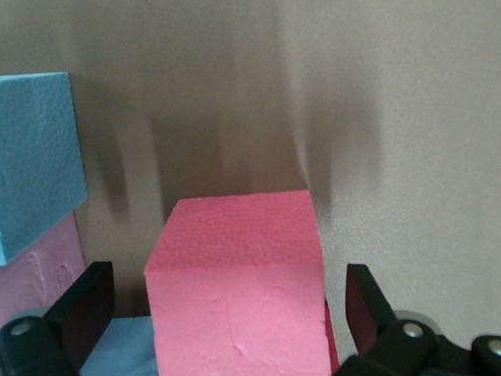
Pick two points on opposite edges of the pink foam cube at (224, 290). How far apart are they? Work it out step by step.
True size ≈ 5.6 cm
Opposite edges: (148, 296), (323, 283)
Size in the image = √((323 - 148)² + (296 - 283)²) = 175 px
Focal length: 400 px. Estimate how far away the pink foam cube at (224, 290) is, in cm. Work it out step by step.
Distance from the camera = focal length · true size / size in the image = 400 · 5.6 / 175 = 12.8 cm
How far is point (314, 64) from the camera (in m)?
0.165
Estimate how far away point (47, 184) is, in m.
0.155
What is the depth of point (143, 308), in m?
0.198
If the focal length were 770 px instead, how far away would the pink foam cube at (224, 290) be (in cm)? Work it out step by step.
Distance from the camera = focal length · true size / size in the image = 770 · 5.6 / 175 = 24.6 cm
